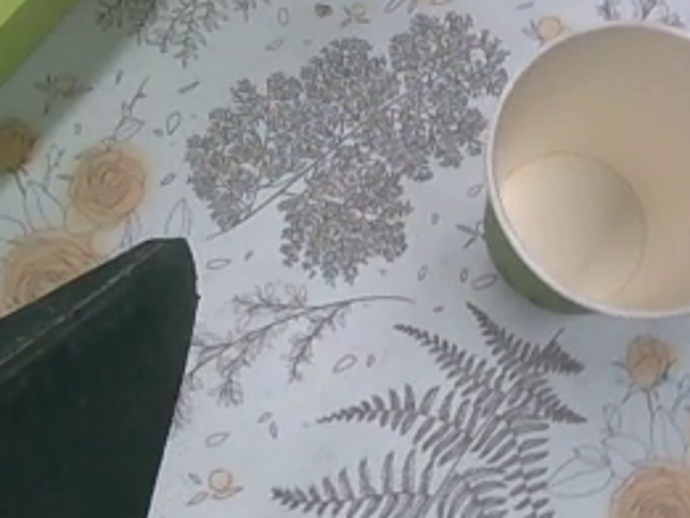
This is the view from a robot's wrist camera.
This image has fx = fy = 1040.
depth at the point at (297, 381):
38.7 cm
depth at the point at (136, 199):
39.8 cm
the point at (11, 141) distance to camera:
40.2 cm
